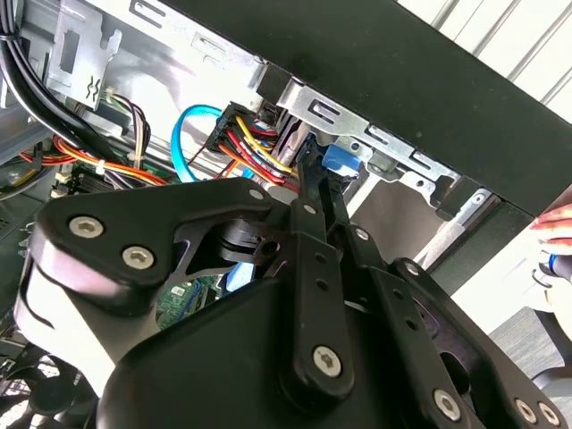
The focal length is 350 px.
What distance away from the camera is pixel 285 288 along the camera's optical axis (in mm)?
86

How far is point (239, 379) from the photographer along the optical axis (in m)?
0.062

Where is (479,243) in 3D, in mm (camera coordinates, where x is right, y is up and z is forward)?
(88, -14, 159)

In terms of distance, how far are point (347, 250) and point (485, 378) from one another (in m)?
0.051

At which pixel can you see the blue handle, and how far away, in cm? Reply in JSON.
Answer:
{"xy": [340, 161], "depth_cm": 15.2}

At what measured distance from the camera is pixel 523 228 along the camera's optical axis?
6.07 inches

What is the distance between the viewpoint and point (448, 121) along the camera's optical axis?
13.0cm

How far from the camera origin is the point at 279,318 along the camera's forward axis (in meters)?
0.078

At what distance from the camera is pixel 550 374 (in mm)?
627

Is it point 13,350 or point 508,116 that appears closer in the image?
point 508,116

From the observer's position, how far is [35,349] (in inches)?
13.99

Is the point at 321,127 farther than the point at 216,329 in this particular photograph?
Yes

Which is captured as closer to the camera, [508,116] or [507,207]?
[508,116]

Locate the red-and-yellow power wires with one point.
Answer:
(255,147)

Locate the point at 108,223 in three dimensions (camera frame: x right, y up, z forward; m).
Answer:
(-0.037, -0.002, 0.074)

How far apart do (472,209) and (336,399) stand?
127 mm

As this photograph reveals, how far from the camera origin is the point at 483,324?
439 millimetres

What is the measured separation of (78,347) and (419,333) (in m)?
0.073
